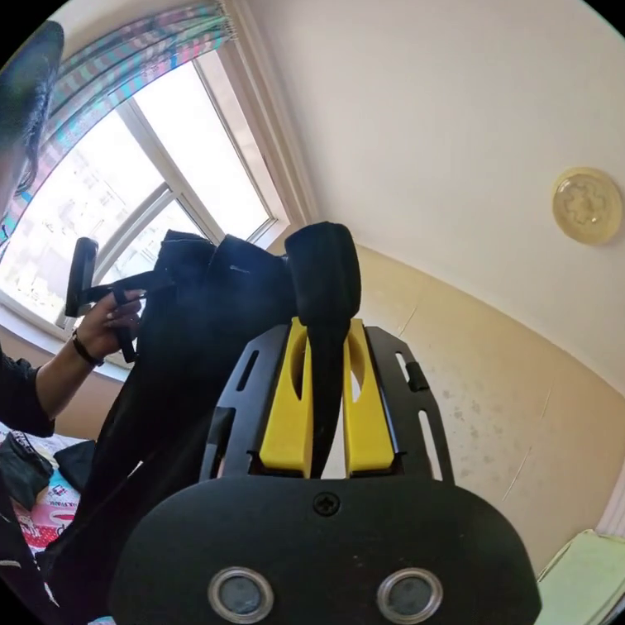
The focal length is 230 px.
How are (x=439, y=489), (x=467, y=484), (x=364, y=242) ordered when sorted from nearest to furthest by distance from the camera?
(x=439, y=489)
(x=467, y=484)
(x=364, y=242)

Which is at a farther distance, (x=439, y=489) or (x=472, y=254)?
(x=472, y=254)

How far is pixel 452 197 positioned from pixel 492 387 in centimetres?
126.7

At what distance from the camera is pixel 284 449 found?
0.061 meters

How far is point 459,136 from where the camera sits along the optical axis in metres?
0.846

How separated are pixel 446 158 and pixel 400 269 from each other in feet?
3.451

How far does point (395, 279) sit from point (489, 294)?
0.784 m

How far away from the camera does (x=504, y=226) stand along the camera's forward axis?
3.270ft

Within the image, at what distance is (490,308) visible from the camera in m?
1.471

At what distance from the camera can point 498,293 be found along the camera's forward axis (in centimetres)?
134.4

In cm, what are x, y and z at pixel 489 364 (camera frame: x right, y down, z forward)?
(123.2, 35.0, 130.3)

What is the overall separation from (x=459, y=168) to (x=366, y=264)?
118.8 centimetres

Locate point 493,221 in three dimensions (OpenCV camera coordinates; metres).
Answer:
(1.043, -0.547, 1.042)

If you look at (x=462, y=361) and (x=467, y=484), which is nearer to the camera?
(x=467, y=484)

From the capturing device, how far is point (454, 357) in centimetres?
142.2

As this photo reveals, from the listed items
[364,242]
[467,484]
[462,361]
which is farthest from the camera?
[364,242]

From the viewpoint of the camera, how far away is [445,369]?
1410mm

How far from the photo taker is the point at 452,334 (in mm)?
1504

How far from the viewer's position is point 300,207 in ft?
7.248

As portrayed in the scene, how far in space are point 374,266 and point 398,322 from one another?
1.965 feet

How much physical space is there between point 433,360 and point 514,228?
1014 millimetres

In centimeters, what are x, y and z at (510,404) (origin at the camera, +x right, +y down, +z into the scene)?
(132.1, 60.4, 111.7)
